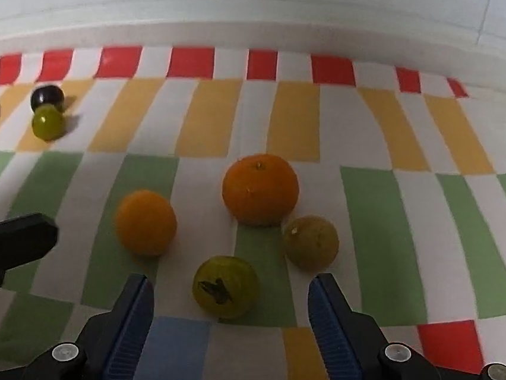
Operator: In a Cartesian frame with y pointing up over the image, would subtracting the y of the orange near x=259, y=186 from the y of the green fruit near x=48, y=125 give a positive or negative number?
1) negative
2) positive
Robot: 2) positive
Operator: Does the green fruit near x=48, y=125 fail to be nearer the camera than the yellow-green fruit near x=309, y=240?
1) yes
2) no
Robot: 1) yes
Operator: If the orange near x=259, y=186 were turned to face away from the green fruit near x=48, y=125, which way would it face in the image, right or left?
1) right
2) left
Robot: 1) right
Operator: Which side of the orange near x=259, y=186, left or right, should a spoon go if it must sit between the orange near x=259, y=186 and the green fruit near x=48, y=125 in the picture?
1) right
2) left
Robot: 2) left
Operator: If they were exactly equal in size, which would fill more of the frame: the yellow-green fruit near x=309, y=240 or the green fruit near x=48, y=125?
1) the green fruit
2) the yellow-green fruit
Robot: 2) the yellow-green fruit
